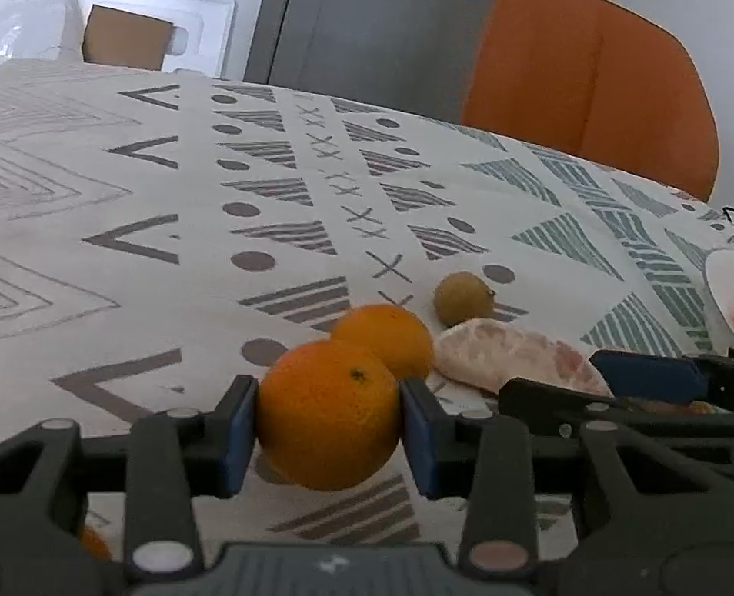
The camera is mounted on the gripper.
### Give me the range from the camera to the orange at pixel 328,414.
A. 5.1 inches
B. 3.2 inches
A.

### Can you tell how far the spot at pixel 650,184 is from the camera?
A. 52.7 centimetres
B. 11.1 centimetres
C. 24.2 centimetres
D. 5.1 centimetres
A.

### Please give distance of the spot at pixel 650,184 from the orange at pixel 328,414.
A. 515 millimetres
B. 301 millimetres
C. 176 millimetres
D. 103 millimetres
A.

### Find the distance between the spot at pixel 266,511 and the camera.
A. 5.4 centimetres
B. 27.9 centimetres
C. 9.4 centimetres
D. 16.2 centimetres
D.

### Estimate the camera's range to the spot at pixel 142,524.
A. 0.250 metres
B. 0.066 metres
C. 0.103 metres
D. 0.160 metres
B.

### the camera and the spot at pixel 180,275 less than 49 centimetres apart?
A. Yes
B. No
A.

